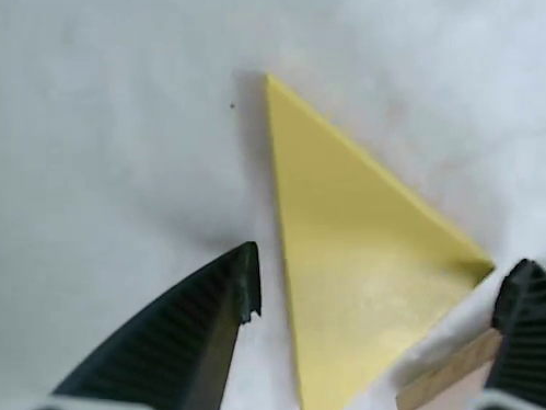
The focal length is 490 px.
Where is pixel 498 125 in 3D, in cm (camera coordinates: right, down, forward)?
(5.3, -1.9, 11.5)

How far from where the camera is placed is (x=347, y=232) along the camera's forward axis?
0.123 m

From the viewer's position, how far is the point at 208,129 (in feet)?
0.384

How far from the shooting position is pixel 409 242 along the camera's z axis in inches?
4.88

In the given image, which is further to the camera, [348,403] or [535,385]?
[348,403]

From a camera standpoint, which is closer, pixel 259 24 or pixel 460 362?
pixel 259 24

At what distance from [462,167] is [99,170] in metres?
0.089

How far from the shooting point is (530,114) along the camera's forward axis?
11.4 centimetres

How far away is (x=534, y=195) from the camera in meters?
0.122

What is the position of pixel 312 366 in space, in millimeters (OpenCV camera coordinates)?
(11, 45, 138)

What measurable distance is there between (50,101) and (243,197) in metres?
0.050

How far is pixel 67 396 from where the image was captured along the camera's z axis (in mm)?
81

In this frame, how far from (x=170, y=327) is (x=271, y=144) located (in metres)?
0.046

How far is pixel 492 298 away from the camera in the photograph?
0.436 ft

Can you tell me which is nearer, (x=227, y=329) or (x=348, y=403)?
(x=227, y=329)

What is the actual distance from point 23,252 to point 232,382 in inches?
2.65

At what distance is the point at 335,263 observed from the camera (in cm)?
12.6

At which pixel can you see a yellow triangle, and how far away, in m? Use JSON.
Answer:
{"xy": [356, 254], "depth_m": 0.125}
